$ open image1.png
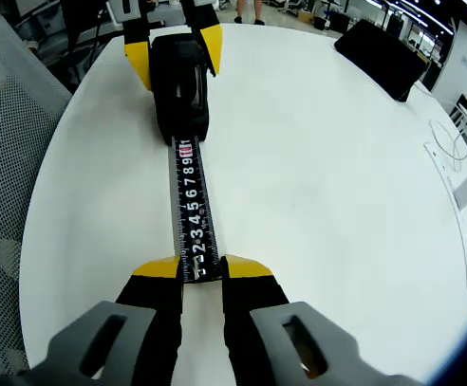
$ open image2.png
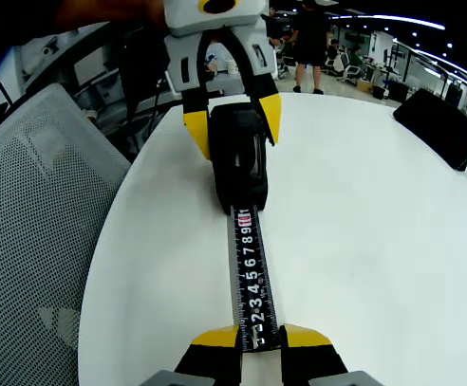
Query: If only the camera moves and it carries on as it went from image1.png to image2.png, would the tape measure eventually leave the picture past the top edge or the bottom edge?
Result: the bottom edge
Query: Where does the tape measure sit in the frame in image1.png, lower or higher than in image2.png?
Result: higher
